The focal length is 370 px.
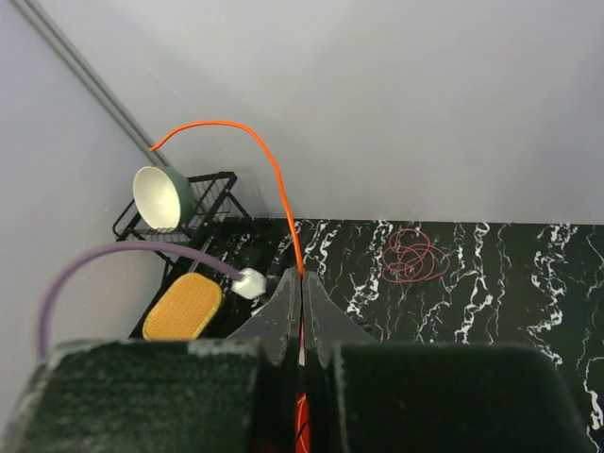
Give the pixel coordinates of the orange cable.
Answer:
(273, 159)

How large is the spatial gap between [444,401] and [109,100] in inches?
38.93

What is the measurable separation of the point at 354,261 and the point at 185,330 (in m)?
0.421

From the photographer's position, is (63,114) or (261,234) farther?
(261,234)

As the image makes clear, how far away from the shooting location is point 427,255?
0.786 m

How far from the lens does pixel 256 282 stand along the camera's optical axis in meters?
0.302

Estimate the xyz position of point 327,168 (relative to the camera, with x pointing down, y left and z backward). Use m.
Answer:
(-0.136, -0.049, -0.809)

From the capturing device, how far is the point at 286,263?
0.924 m

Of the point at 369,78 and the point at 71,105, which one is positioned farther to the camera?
the point at 71,105

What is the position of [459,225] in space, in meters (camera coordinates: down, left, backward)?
(-0.012, -0.334, -0.803)

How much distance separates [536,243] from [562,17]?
0.408 meters

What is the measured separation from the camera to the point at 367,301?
770 millimetres

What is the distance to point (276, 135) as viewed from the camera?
77.7 centimetres

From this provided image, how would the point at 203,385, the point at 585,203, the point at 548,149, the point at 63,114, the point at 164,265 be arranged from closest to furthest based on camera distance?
the point at 203,385, the point at 548,149, the point at 585,203, the point at 63,114, the point at 164,265

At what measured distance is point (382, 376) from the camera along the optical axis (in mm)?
32

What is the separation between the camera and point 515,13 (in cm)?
46.7

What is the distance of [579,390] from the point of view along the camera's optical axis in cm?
54.2

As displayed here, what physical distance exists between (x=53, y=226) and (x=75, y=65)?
35.1 cm
